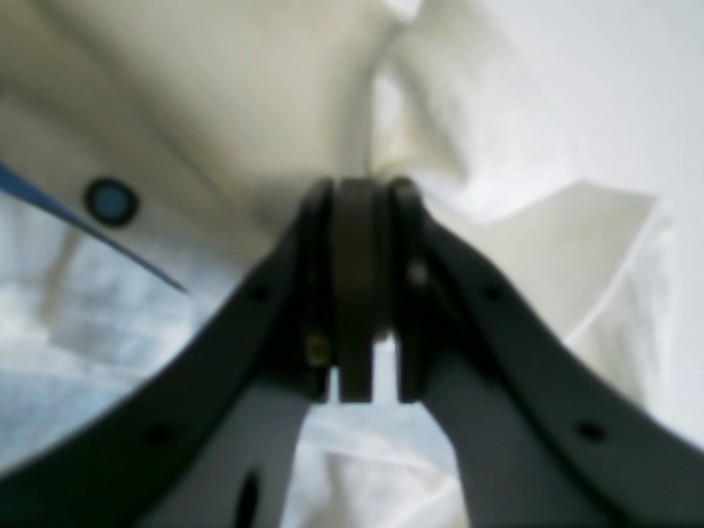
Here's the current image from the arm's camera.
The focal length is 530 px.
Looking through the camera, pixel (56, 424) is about 156 millimetres away.
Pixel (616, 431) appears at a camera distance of 57 millimetres.
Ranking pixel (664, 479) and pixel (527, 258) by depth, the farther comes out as pixel (527, 258).
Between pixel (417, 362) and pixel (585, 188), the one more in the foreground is pixel (417, 362).
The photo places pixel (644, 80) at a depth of 161 millimetres.
